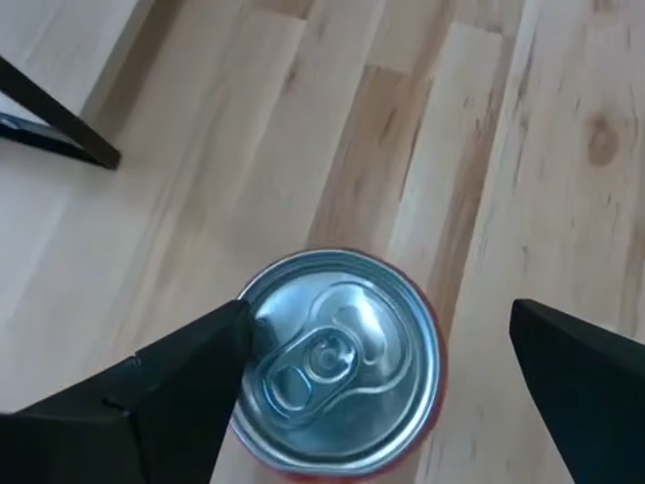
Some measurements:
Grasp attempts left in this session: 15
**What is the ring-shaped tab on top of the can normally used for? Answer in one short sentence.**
It is pulled up to open the can.

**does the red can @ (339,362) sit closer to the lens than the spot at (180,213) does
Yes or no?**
yes

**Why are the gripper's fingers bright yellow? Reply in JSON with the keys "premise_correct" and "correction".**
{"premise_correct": false, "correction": "The gripper's fingers are black, not bright yellow."}

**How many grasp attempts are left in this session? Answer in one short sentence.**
There are 15 grasp attempts left in this session.

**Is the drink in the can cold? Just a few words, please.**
Can't tell from a photo.

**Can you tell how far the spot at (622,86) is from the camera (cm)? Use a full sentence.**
The estimated depth of the spot at (622,86) from the camera is 26.5 cm.

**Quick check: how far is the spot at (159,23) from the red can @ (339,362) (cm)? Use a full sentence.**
In the real scene, the spot at (159,23) and the red can @ (339,362) are separated by 25.9 cm, point to point.

